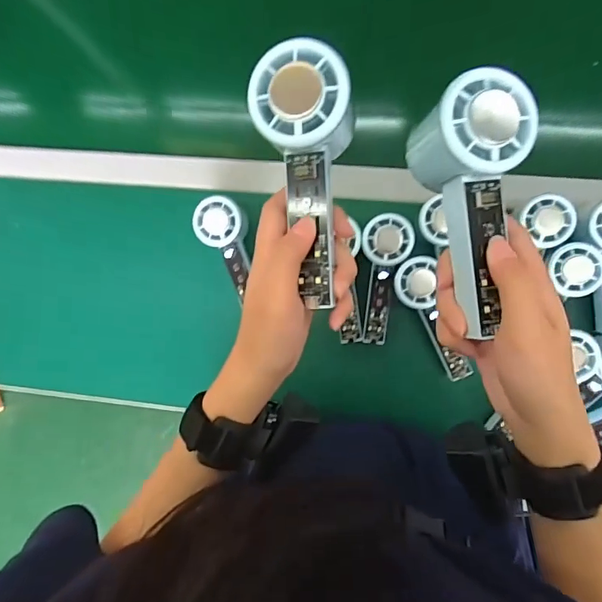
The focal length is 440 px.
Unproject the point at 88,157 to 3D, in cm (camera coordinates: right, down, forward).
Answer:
(-32.9, -22.3, 69.0)

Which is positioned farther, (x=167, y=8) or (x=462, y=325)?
(x=167, y=8)

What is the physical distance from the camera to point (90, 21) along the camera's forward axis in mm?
894

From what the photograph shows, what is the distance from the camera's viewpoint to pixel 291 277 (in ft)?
0.836

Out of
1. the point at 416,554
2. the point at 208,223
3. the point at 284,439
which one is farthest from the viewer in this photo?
the point at 208,223

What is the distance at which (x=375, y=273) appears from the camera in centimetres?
51.9

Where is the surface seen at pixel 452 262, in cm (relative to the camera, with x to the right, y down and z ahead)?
(9.8, -2.5, 28.4)

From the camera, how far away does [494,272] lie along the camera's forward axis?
0.824ft

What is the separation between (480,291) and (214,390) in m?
0.177

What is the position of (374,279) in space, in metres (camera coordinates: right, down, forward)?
(0.087, -0.025, 0.521)

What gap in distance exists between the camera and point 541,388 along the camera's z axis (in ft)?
0.787

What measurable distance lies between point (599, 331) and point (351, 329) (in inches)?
11.32

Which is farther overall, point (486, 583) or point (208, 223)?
point (208, 223)

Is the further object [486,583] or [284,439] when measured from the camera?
[284,439]

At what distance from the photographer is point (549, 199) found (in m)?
0.477

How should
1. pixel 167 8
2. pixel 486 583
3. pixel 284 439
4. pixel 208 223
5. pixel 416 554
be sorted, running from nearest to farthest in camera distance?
pixel 486 583 → pixel 416 554 → pixel 284 439 → pixel 208 223 → pixel 167 8

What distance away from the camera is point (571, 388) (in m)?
0.246

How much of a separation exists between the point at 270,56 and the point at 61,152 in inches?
21.71

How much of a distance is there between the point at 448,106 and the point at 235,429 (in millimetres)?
233

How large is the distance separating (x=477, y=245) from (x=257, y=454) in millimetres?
201

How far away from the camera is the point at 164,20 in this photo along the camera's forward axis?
97.6 cm

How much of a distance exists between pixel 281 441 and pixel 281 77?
0.234m

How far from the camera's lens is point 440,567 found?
0.244 meters
